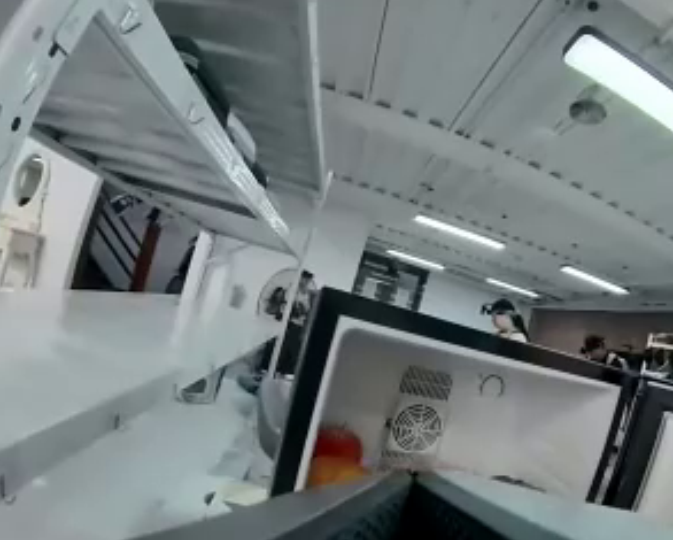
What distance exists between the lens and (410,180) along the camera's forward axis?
3.955m

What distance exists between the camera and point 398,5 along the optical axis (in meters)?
1.721

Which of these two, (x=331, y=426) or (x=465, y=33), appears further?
(x=465, y=33)

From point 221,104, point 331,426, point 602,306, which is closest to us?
point 331,426

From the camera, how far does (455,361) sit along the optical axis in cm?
54.0

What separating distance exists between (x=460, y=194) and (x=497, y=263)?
117.1cm

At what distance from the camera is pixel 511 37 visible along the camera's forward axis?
1608 mm

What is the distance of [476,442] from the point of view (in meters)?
0.519

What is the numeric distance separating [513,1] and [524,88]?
0.691 metres

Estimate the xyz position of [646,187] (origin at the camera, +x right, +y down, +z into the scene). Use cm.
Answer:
(257.6, -78.3, 221.2)

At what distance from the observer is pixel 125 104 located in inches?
18.15

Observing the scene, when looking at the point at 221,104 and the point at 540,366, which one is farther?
the point at 221,104

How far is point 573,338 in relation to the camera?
13.567 feet

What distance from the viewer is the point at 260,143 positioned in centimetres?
163.6

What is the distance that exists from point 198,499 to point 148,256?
4.461 meters

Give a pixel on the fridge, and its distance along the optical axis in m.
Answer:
(469, 410), 0.529 m

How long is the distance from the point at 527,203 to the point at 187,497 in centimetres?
373.5

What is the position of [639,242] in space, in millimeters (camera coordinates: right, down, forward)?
(3210, -376, 2866)
